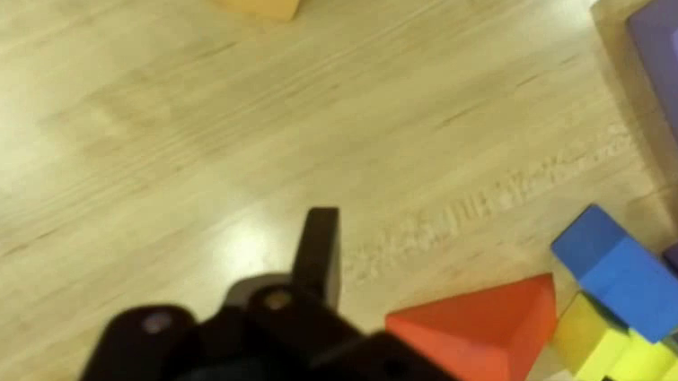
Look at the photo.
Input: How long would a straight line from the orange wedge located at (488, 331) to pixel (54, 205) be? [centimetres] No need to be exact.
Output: 22 cm.
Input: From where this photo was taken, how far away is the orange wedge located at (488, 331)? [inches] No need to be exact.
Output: 14 in.
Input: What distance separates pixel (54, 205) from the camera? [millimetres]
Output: 320 mm.
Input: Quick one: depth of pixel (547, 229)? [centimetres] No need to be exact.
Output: 37 cm.
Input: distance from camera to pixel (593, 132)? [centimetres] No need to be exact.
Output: 35 cm.
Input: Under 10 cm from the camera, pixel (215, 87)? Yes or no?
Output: No.
